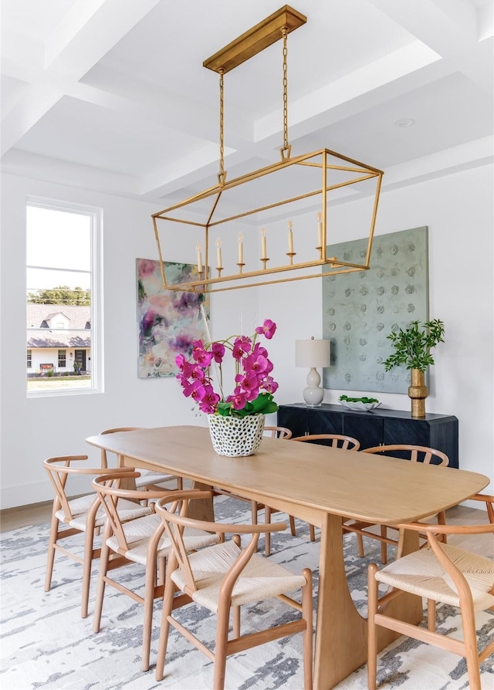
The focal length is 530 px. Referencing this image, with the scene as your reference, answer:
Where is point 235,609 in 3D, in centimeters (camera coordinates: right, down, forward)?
(-5, 111, 222)

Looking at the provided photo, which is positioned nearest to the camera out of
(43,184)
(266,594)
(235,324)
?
(266,594)

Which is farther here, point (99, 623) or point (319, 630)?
point (99, 623)

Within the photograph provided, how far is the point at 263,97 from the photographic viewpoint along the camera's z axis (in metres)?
3.35

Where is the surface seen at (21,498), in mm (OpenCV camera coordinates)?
(-1857, 1265, 4363)

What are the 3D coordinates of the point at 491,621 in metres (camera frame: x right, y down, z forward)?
(1.15, 1.30, 2.48)

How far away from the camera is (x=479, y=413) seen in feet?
14.0

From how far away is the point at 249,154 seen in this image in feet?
13.0

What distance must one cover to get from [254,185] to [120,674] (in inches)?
165

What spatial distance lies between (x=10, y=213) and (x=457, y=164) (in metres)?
3.64

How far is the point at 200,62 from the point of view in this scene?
295cm

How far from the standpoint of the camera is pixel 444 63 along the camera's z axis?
8.87 ft

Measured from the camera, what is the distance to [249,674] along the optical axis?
2.08 metres

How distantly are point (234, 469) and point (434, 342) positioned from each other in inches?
97.6

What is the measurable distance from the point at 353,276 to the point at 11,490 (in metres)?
3.62

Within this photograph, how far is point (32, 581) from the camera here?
9.58 feet

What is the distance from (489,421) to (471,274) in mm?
1196

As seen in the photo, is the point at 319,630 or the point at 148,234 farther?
the point at 148,234

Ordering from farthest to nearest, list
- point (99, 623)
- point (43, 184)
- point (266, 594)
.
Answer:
point (43, 184)
point (99, 623)
point (266, 594)

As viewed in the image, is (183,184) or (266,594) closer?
(266,594)

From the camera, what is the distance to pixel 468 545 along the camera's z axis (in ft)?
11.2

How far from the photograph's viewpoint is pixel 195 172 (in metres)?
4.39

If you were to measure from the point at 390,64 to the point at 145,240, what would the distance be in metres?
2.99
